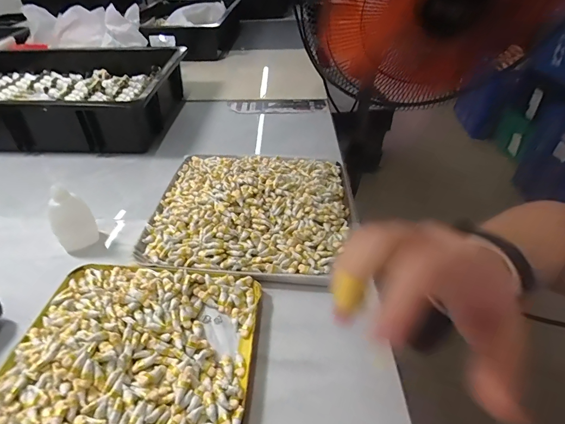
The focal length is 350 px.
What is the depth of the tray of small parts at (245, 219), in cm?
43.5
